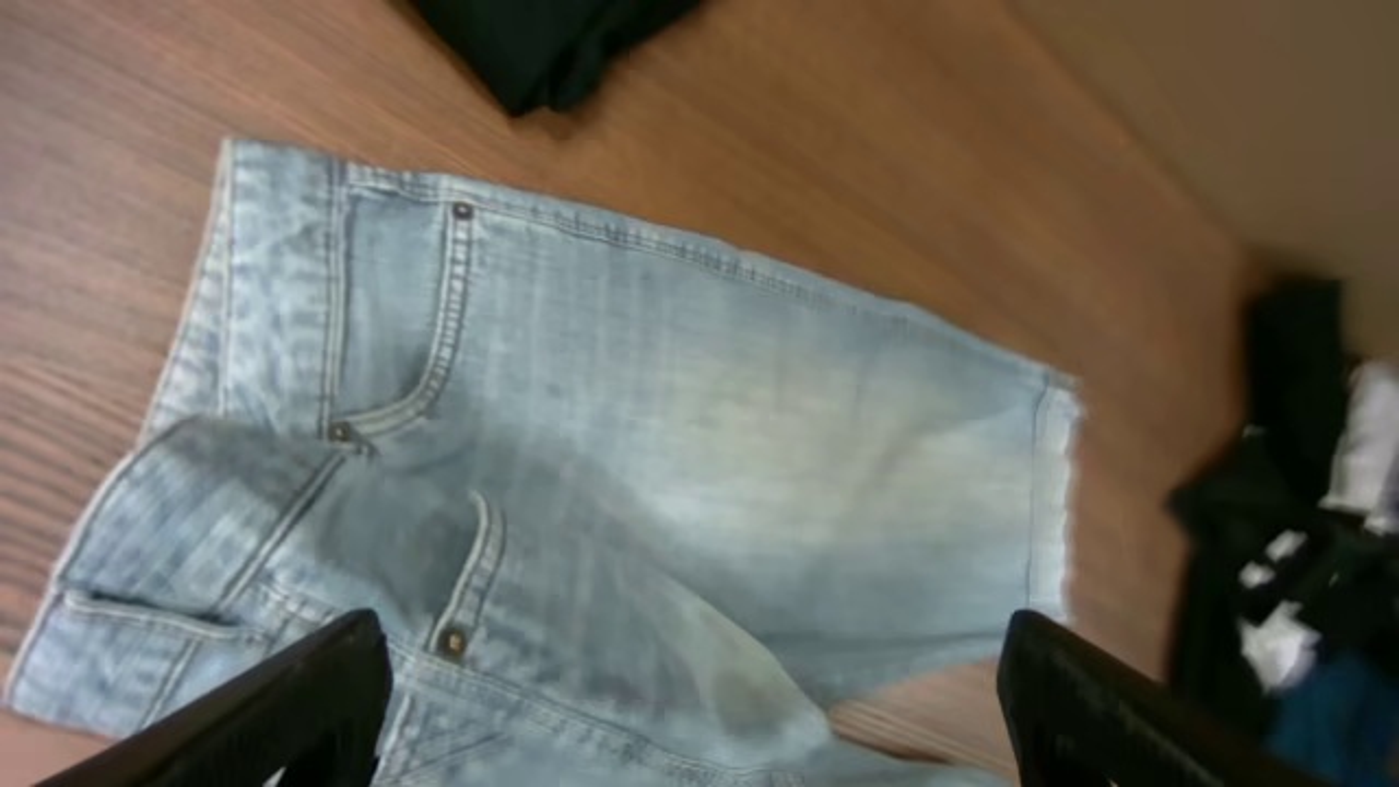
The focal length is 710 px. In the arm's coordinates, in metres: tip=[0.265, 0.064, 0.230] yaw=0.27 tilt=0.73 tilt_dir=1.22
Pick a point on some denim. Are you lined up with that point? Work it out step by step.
Denim: at (536, 427)
Going straight down, the gripper lands at: (480, 545)
Offset right in the image ≈ 0.040 m
Offset up in the image ≈ 0.046 m
Image right, in the arm's axes = (cos(yaw), sin(yaw)) = (cos(0.27), sin(0.27)) = (0.964, 0.267)
Image up, in the arm's axes = (-sin(yaw), cos(yaw)) = (-0.267, 0.964)
Move = offset right × image right + offset up × image up = 0.040 × (0.964, 0.267) + 0.046 × (-0.267, 0.964) = (0.026, 0.055) m
New position = tip + move = (0.265, 0.064) + (0.026, 0.055) = (0.291, 0.119) m
Length of the move = √(0.026² + 0.055²) = 0.061 m
Lined up (within 0.02 m)? 0.061 ≥ 0.02, so no
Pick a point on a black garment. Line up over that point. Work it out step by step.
Black garment: at (536, 44)
Going straight down, the gripper lands at: (480, 545)
Offset right in the image ≈ 0.025 m
Offset up in the image ≈ 0.214 m
Image right, in the arm's axes = (cos(yaw), sin(yaw)) = (cos(0.27), sin(0.27)) = (0.964, 0.267)
Image up, in the arm's axes = (-sin(yaw), cos(yaw)) = (-0.267, 0.964)
Move = offset right × image right + offset up × image up = 0.025 × (0.964, 0.267) + 0.214 × (-0.267, 0.964) = (-0.033, 0.213) m
New position = tip + move = (0.265, 0.064) + (-0.033, 0.213) = (0.232, 0.277) m
Length of the move = √((-0.033)² + 0.213²) = 0.216 m
Lined up to begin with (within 0.02 m)? 0.216 ≥ 0.02, so no
